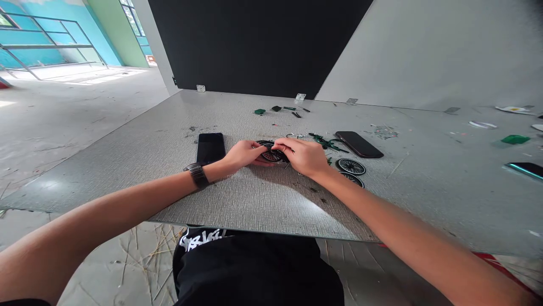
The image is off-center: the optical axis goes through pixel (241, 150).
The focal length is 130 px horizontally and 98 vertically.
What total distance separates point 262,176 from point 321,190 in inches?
5.28

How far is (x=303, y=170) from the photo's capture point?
10.41 inches

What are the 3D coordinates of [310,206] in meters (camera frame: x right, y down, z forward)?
(0.135, 0.145, 0.259)

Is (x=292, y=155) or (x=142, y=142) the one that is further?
(x=142, y=142)

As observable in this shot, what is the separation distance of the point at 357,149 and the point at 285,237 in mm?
412

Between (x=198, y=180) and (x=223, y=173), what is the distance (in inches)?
1.84

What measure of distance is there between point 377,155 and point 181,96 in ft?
2.924

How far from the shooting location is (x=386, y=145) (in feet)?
1.460

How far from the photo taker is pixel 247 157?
0.868 ft

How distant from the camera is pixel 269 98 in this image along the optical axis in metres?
0.715

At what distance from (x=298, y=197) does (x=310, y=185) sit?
0.168 ft

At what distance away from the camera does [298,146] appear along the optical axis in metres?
0.253

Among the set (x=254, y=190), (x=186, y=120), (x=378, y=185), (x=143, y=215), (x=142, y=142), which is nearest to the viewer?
(x=143, y=215)

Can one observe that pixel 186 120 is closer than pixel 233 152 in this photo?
No

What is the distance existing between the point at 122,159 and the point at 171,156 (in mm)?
115

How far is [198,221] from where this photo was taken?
0.742 ft

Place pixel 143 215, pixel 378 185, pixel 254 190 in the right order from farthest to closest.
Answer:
pixel 378 185
pixel 254 190
pixel 143 215

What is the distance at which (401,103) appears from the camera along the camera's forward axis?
74.2 cm

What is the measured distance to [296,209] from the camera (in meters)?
0.251

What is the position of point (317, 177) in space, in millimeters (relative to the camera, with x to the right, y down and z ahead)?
(146, 69, 255)

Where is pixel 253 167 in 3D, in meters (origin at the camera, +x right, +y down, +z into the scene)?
(0.029, 0.055, 0.327)

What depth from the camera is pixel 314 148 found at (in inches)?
9.70

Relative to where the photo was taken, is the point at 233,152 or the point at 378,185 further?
the point at 378,185
